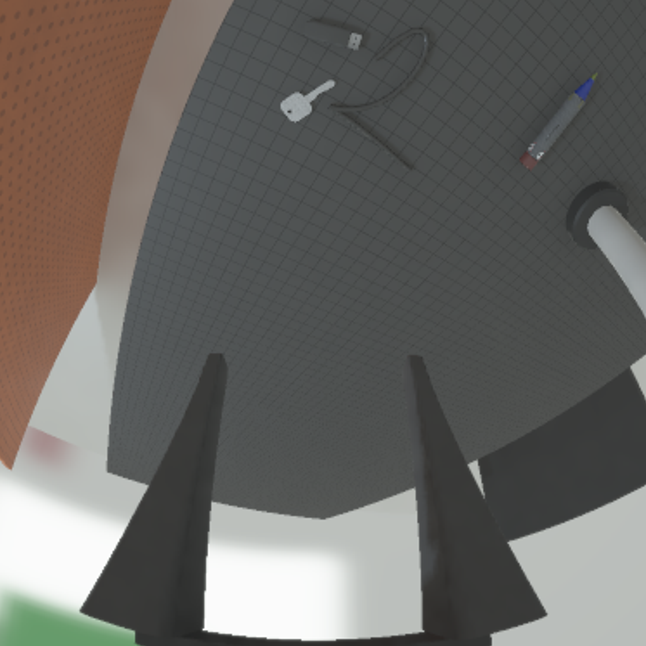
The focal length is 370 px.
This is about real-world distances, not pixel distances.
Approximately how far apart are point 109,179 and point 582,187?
4.630ft

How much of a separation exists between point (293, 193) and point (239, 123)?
0.290 ft

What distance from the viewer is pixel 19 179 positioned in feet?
1.75

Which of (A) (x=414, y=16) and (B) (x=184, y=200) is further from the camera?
(B) (x=184, y=200)

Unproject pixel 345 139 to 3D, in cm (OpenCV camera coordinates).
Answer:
(2.1, -16.6, 30.7)

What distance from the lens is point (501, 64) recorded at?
24.2 cm

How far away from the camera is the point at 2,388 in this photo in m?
0.77

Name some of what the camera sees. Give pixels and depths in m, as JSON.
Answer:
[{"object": "key", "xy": [302, 101], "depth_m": 0.276}, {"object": "marker", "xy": [556, 125], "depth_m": 0.266}]

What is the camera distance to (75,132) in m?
0.68

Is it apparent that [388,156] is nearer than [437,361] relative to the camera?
Yes

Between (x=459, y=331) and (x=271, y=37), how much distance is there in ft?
1.46

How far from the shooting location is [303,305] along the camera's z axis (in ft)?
1.55

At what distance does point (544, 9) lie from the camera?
0.19 m

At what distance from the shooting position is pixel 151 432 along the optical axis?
0.80 metres

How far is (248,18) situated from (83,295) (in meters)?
1.59

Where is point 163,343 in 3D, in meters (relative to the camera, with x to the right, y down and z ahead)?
(-0.246, 0.035, 0.536)

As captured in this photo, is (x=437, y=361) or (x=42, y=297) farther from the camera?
(x=42, y=297)

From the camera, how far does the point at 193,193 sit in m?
0.35
